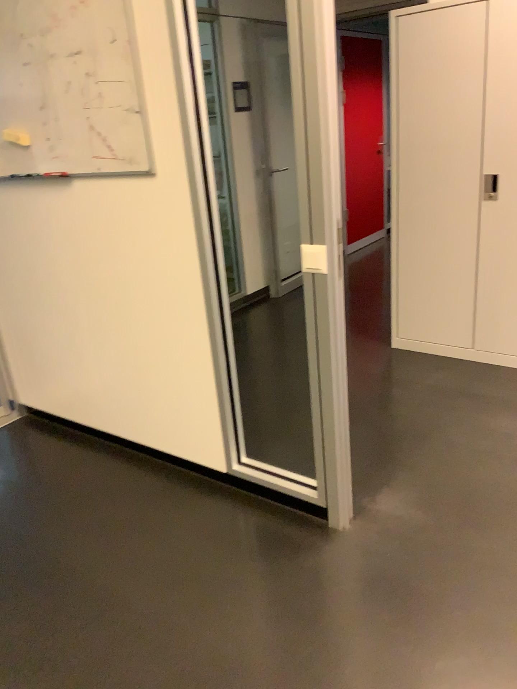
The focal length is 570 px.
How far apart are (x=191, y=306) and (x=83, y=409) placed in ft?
3.42

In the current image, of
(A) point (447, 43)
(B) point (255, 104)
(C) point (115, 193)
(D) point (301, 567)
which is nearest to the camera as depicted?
(D) point (301, 567)

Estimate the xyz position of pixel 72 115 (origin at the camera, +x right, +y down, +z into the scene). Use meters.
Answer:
(-0.69, -0.83, 2.15)

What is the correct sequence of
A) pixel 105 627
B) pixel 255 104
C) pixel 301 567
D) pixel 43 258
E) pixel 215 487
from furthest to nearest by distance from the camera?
pixel 255 104 → pixel 43 258 → pixel 215 487 → pixel 301 567 → pixel 105 627

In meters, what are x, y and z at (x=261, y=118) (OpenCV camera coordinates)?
(0.03, -1.73, 4.55)

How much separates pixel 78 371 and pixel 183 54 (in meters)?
1.54

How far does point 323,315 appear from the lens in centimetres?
185

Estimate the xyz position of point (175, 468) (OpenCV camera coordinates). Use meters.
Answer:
(-0.37, 0.58, 2.55)

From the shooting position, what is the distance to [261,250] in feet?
16.1

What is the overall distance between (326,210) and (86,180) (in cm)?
109

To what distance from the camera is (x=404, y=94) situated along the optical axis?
10.1 feet

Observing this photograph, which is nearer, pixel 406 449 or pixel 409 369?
pixel 406 449

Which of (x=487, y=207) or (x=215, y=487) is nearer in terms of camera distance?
(x=215, y=487)

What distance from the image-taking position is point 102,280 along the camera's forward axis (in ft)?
8.00

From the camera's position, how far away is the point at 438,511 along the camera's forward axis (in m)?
2.14

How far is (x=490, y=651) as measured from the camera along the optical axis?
159cm

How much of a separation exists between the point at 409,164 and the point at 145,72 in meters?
1.77

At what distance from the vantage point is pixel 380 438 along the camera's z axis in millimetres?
2635

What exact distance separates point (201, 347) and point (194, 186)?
600 mm

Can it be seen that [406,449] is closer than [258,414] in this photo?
Yes

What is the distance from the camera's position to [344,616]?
1.73 meters

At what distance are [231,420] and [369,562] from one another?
0.76 metres

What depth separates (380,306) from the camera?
4477mm
